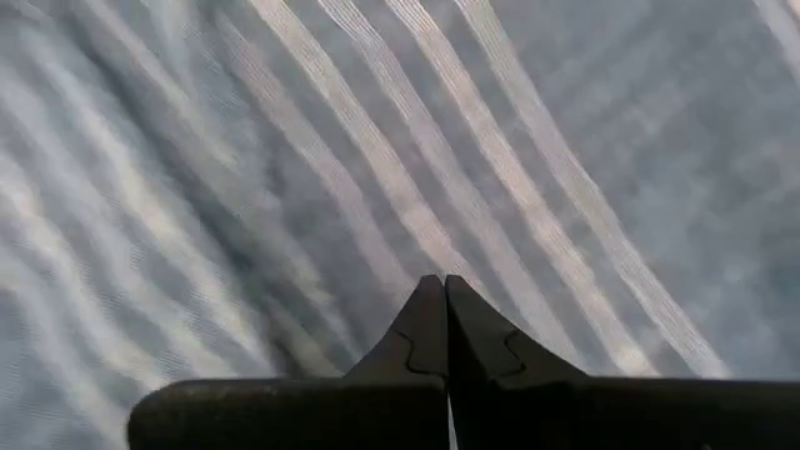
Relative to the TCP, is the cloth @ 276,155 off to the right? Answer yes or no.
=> no
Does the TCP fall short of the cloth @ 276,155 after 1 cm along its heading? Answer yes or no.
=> yes
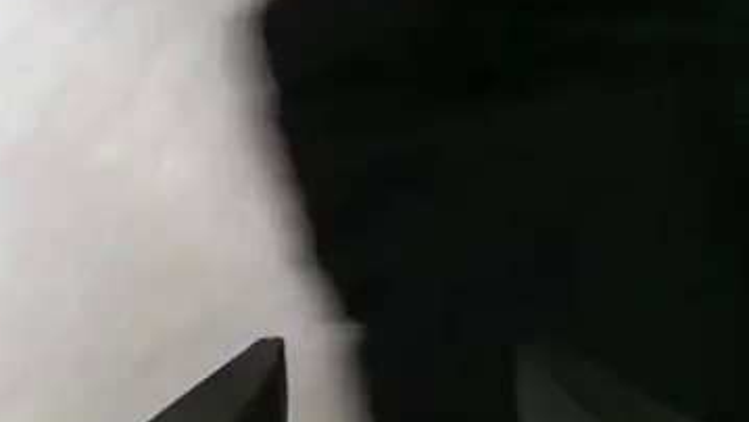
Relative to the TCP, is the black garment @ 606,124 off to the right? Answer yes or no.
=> yes
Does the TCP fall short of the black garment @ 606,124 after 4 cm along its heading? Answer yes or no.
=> yes
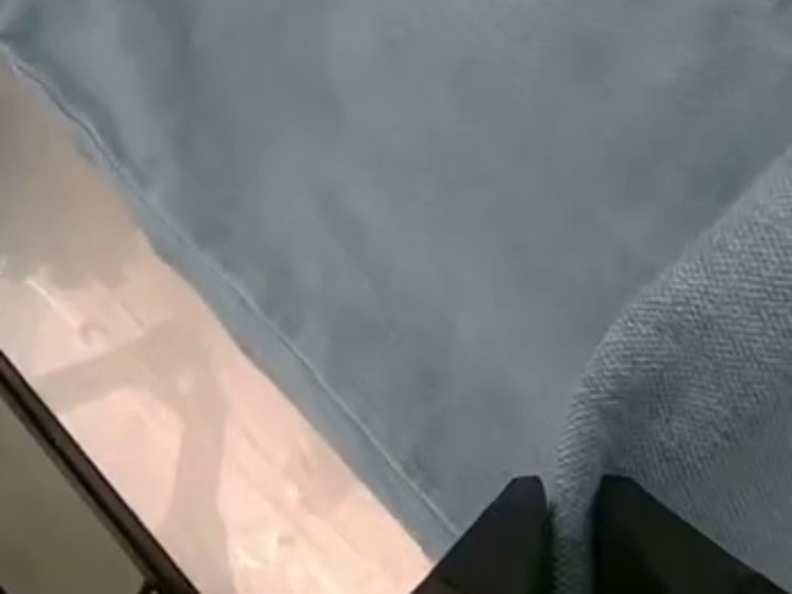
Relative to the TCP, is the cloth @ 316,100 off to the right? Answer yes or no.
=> no
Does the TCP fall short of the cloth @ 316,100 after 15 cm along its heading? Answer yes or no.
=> yes
